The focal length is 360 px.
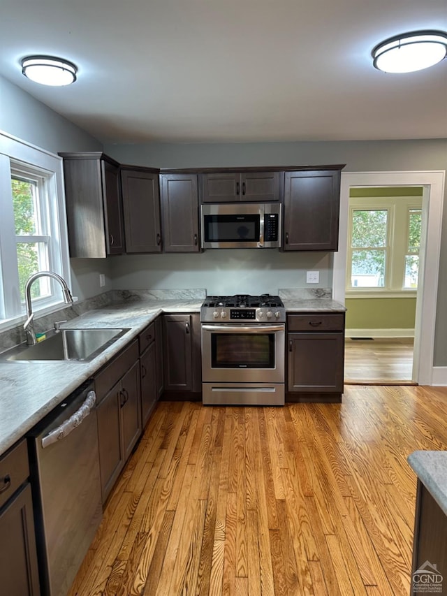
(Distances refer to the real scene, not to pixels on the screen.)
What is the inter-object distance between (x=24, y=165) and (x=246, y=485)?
247 centimetres

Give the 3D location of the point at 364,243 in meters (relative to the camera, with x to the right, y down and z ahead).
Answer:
(2.22, -0.86, 5.62)

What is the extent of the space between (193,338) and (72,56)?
86.7 inches

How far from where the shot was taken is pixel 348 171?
11.5 ft

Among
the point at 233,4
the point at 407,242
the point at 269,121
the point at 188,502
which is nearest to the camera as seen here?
the point at 233,4

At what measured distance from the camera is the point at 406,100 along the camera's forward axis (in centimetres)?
251

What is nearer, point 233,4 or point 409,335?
point 233,4

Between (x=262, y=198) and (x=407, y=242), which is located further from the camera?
(x=407, y=242)

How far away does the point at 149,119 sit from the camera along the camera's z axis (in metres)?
2.83

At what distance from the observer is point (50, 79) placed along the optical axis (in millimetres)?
1960

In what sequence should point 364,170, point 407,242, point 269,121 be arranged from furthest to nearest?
point 407,242 → point 364,170 → point 269,121

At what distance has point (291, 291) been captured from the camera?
3.70m

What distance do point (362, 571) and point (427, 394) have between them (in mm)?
2341

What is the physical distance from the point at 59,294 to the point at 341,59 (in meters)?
2.45

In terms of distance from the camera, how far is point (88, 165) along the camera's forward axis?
2.76 metres

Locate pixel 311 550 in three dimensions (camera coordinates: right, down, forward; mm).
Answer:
(424, 1210, 1706)

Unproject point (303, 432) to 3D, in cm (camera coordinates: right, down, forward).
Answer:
(62, 105, 277)

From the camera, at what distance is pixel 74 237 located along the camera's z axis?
2.83m

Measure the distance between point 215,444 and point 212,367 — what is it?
2.45 feet

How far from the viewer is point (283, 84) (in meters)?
2.24

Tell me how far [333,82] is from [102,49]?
1366mm

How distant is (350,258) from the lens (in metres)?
5.64

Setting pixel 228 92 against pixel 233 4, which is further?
pixel 228 92
